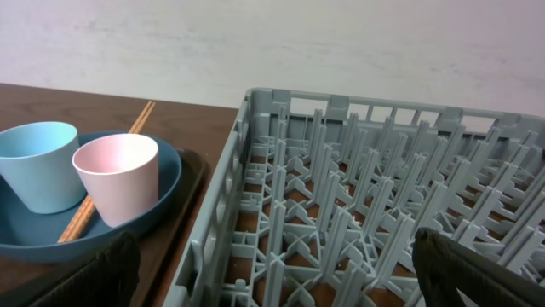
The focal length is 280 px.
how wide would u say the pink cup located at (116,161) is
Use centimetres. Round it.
Roughly 7 centimetres.

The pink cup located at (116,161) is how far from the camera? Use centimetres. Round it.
Roughly 31 centimetres.

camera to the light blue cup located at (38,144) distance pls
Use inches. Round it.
Roughly 12 inches.

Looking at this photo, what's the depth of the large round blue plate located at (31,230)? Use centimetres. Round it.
Roughly 29 centimetres.

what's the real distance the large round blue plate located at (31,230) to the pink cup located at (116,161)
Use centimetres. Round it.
Roughly 11 centimetres.

